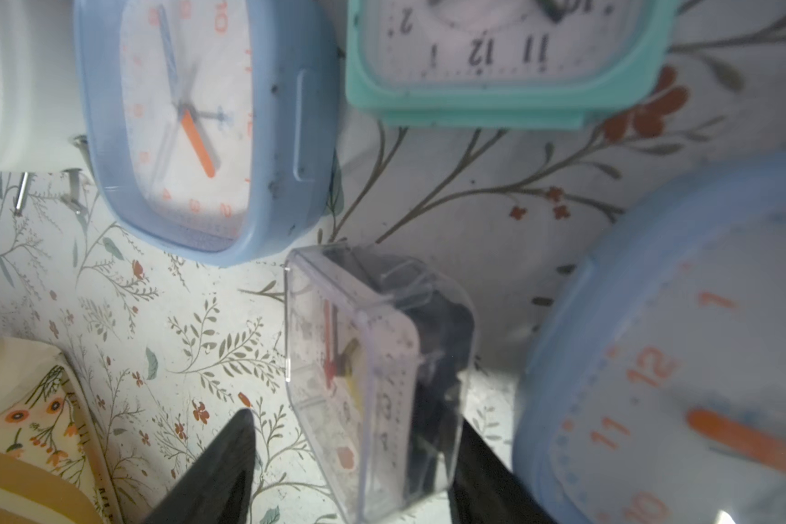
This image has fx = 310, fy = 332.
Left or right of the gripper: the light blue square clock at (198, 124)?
For the light blue square clock at (198, 124), it's left.
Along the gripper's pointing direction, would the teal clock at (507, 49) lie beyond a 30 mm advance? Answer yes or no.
no
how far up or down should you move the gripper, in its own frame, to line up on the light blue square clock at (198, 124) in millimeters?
About 79 mm up.
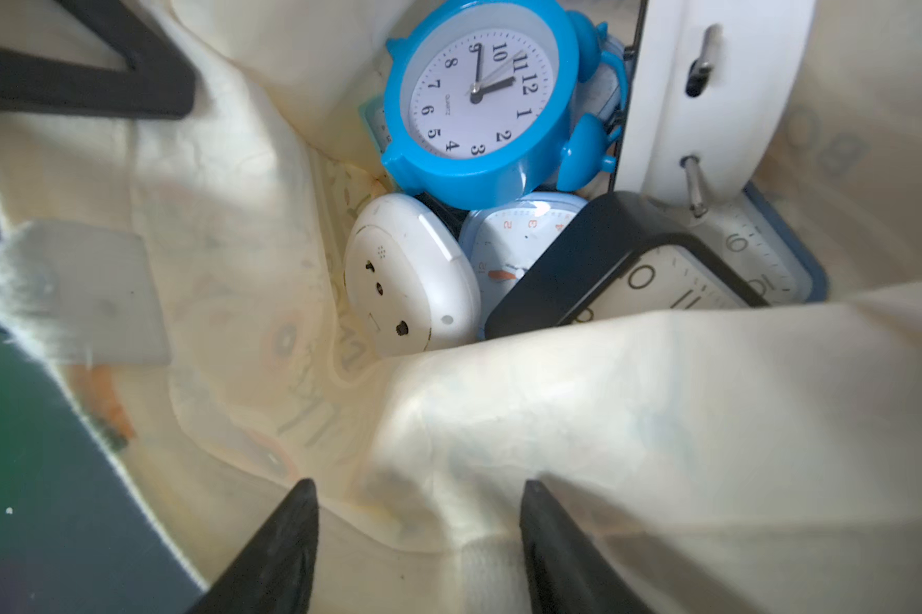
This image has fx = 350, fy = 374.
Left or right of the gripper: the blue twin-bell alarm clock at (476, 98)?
For the blue twin-bell alarm clock at (476, 98), it's right.
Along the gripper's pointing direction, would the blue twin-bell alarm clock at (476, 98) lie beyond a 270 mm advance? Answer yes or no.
no
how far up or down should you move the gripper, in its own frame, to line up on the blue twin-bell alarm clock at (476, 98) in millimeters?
About 96 mm up.
